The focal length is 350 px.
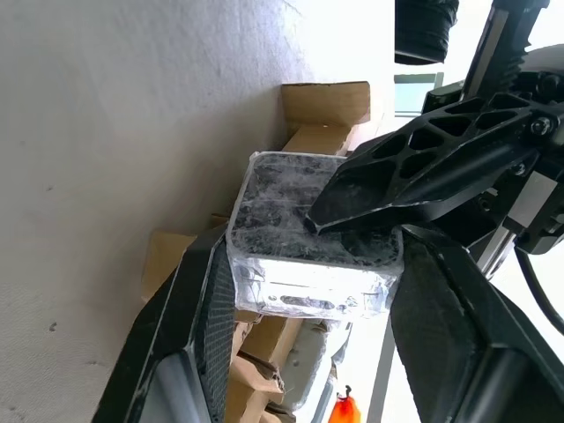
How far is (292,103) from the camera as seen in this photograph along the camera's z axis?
7.40 inches

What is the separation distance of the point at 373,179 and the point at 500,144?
3.3 centimetres

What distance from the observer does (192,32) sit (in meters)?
0.12

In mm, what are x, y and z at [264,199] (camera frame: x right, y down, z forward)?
(-4, -2, 97)

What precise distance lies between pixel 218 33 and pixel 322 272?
10.4 cm

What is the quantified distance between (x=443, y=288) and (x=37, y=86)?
0.10 meters

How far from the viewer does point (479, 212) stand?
0.12 meters

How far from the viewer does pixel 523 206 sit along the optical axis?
0.10 meters

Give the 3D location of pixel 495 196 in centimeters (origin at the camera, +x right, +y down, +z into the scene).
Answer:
(7.0, -0.3, 11.2)

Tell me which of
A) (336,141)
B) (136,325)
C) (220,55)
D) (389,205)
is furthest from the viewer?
(336,141)

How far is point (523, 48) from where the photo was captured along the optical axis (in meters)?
0.10

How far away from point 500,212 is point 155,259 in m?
0.11

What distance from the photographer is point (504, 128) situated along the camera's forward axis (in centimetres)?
8.6

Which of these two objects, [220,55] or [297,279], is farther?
[220,55]

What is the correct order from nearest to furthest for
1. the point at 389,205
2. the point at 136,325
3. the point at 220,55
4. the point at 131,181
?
the point at 136,325 → the point at 389,205 → the point at 131,181 → the point at 220,55

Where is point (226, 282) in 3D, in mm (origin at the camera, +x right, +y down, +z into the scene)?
(-12, 18, 83)

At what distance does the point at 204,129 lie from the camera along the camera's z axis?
13.3cm

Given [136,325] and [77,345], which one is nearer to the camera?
[136,325]

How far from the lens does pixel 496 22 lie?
95 mm

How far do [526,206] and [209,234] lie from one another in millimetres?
93

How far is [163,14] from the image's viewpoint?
110mm

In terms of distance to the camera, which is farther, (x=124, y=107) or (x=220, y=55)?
(x=220, y=55)

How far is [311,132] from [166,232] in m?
0.10
